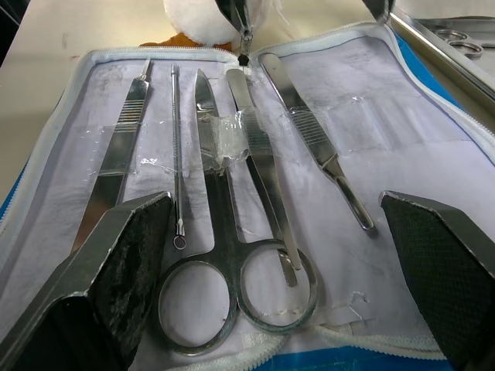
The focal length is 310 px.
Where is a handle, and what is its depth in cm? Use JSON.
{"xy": [358, 209], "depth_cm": 10.1}
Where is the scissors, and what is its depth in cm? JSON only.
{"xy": [229, 255], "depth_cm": 9.2}
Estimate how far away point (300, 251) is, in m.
0.092
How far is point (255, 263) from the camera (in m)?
0.091
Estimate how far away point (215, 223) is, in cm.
9.9
